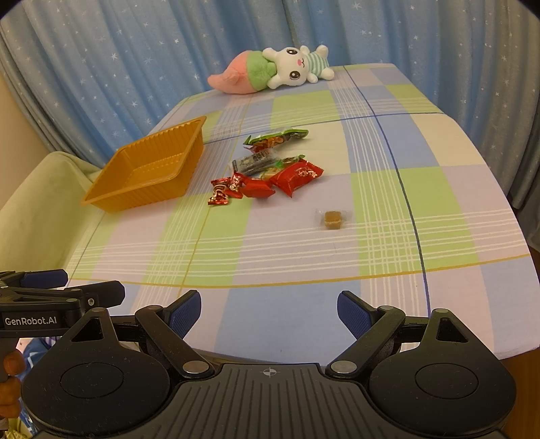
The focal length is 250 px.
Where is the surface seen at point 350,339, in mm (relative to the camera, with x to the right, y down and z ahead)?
(79, 103, 221)

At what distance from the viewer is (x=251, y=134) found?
51.3cm

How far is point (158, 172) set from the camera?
1.744 ft

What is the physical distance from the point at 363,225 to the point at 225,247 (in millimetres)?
183

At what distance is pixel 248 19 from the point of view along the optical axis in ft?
2.29

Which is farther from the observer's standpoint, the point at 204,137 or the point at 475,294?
the point at 204,137

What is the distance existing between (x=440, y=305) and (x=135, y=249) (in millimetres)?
445

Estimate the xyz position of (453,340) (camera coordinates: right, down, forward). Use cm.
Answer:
(6.4, 3.7, 6.5)

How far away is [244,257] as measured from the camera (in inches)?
12.51

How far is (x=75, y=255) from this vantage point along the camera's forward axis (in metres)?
0.44

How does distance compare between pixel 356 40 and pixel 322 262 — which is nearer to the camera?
pixel 322 262

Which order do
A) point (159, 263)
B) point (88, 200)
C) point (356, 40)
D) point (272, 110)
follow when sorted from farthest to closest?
point (356, 40) > point (272, 110) > point (88, 200) > point (159, 263)

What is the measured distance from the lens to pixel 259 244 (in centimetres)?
32.4

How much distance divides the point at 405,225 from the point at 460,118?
88.2cm

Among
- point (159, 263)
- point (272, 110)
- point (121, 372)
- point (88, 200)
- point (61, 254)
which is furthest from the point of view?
point (61, 254)

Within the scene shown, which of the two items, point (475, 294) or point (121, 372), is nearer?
point (121, 372)

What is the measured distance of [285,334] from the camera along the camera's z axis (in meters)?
0.24

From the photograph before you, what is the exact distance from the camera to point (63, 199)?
3.408 ft

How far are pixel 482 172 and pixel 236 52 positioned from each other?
912 mm

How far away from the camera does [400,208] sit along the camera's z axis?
296mm

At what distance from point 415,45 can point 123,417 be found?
1.12m

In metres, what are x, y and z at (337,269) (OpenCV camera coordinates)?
(0.075, 0.040, 0.272)

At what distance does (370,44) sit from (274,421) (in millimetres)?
976
